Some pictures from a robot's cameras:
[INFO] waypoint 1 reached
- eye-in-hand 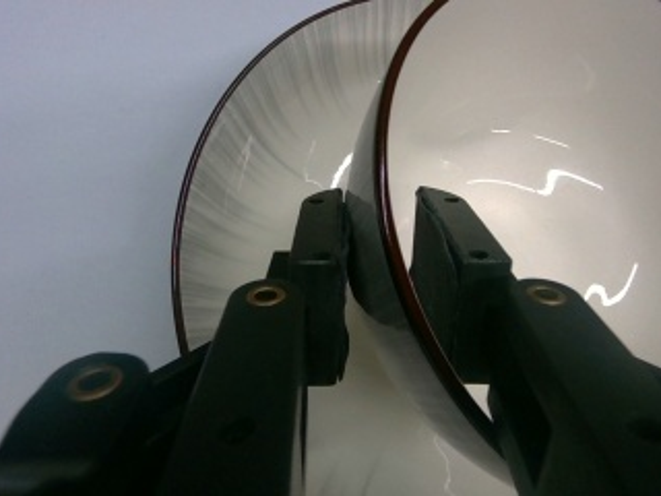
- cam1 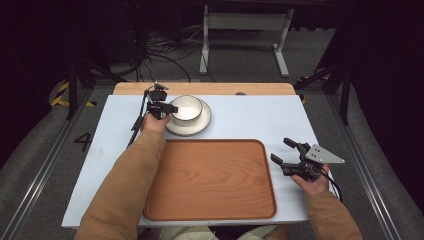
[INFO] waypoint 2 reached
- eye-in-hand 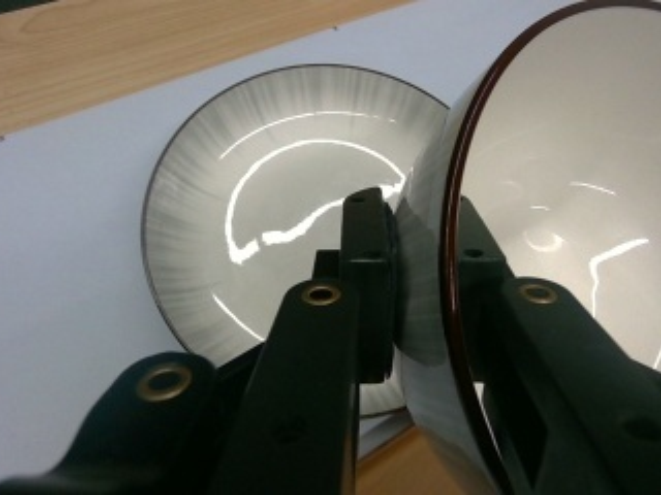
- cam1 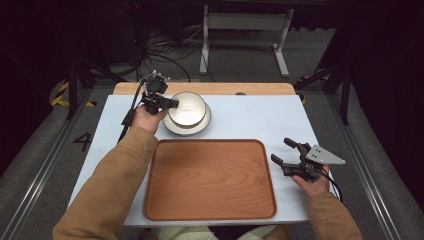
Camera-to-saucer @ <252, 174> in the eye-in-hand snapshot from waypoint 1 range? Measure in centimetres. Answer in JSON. {"result_cm": 12.8}
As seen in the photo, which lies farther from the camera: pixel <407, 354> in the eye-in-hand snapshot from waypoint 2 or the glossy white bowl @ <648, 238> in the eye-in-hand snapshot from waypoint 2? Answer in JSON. {"result": "glossy white bowl @ <648, 238> in the eye-in-hand snapshot from waypoint 2"}
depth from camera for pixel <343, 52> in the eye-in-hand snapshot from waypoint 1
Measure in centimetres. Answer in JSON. {"result_cm": 14.0}
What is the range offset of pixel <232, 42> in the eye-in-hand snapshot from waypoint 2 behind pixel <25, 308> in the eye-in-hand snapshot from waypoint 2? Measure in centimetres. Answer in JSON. {"result_cm": 8.7}
